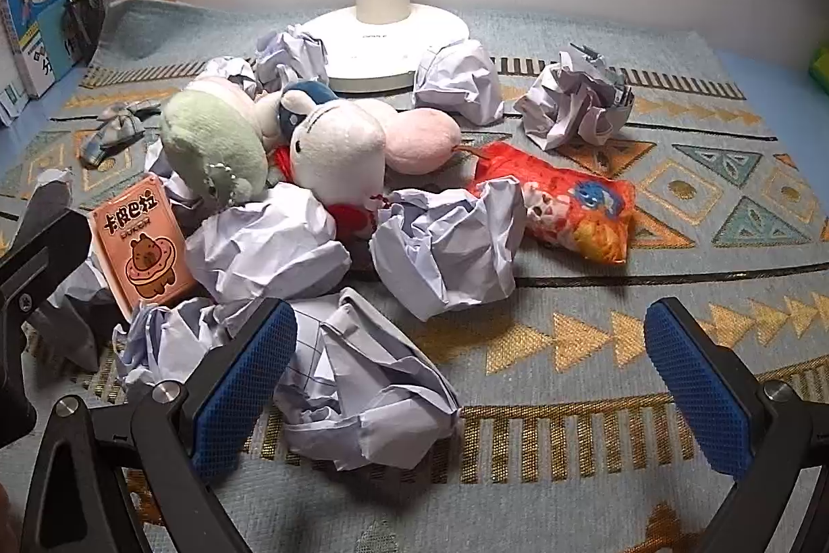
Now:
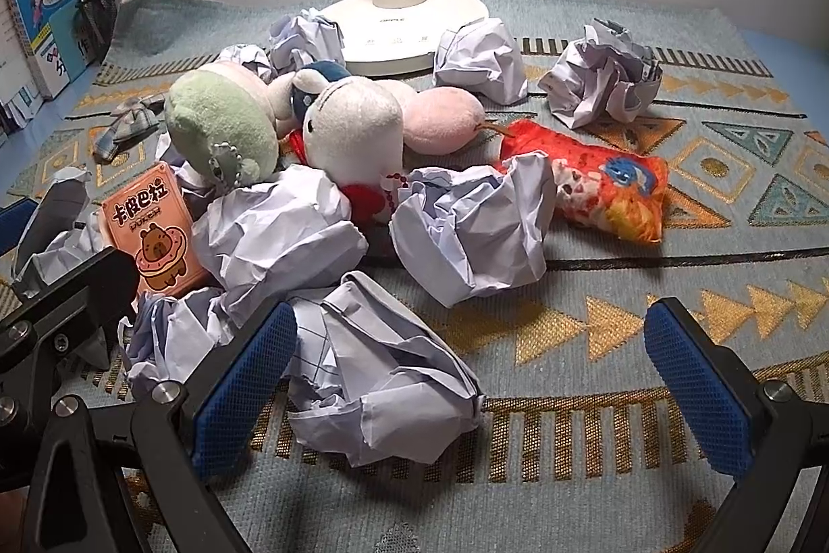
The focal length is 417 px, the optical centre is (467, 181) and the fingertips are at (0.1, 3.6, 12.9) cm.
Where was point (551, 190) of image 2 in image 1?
[521, 212]
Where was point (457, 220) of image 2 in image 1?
[433, 240]
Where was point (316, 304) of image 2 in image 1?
[313, 320]
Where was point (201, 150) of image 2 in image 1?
[196, 169]
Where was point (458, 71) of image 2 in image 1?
[437, 92]
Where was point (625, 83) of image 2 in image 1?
[597, 108]
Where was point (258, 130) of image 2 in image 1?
[251, 150]
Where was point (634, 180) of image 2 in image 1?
[602, 203]
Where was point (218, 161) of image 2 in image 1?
[213, 181]
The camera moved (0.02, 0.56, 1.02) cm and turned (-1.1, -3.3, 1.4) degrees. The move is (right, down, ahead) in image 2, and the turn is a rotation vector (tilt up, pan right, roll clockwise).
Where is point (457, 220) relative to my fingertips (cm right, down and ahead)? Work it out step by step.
Same point in image 1: (433, 240)
Lens distortion: too large to triangulate
Depth by eye: about 13.0 cm
Right of the camera = (x - centre x) * depth / focal length = (457 - 467) * 13.0 / 417 = -0.3 cm
Down from the camera = (y - centre y) * depth / focal length = (220 - 181) * 13.0 / 417 = 1.2 cm
From the fingertips = (right, down, depth) - fingertips = (-0.3, 1.2, 13.0) - (0.1, 3.6, 12.9) = (-0.4, -2.4, 0.1) cm
Between the fingers? no
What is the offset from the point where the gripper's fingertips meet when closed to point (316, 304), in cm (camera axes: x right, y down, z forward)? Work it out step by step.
Same point in image 1: (313, 320)
Lens distortion: too large to triangulate
Depth by eye: about 11.1 cm
Right of the camera: about -4.4 cm
Down from the camera: about 3.5 cm
From the fingertips = (right, down, depth) - fingertips = (-4.4, 3.5, 11.1) - (0.1, 3.6, 12.9) = (-4.5, -0.1, -1.8) cm
Between the fingers? maybe
